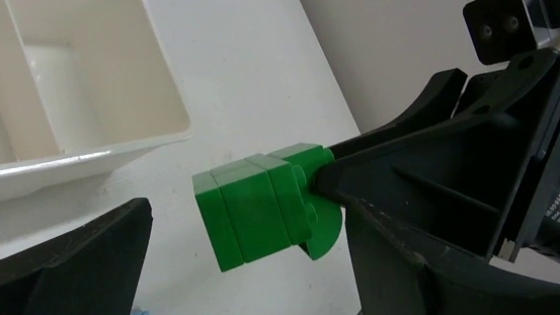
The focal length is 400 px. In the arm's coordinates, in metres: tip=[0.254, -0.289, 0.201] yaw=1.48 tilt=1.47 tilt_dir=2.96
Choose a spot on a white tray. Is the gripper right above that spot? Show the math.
White tray: at (60, 91)
Where the gripper would land: (252, 206)
Gap right in the image ≈ -0.042 m
Gap up in the image ≈ 0.153 m
Image right, in the arm's axes = (cos(yaw), sin(yaw)) = (cos(1.48), sin(1.48)) = (0.091, 0.996)
Image up, in the arm's axes = (-sin(yaw), cos(yaw)) = (-0.996, 0.091)
Move = gap right × image right + gap up × image up = -0.042 × (0.091, 0.996) + 0.153 × (-0.996, 0.091) = (-0.156, -0.028) m
Target = tip + move = (0.254, -0.289) + (-0.156, -0.028) = (0.098, -0.317) m
Distance to move = √((-0.156)² + (-0.028)²) = 0.158 m
Lined up (within 0.02 m)? 0.158 ≥ 0.02, so no
